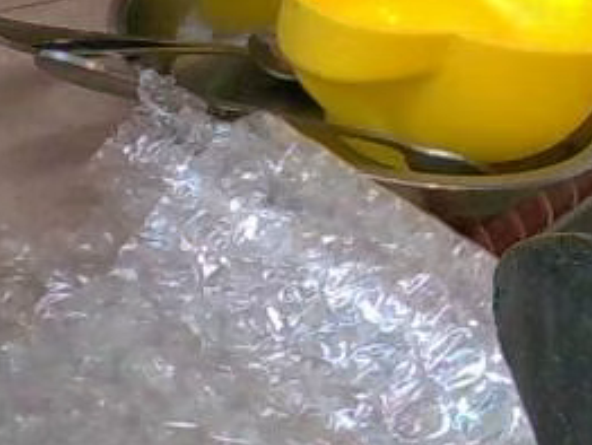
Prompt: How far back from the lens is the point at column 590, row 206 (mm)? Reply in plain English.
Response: Estimated at 343 mm.

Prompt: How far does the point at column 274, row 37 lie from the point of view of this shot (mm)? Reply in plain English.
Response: The camera is 338 mm from the point at column 274, row 37.

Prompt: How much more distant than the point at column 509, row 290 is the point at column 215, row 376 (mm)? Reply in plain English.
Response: It's 58 mm farther away.

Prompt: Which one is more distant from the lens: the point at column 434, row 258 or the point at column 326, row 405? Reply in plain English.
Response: The point at column 434, row 258 sits farther back.

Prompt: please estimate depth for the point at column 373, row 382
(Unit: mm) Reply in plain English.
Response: 161 mm or so.

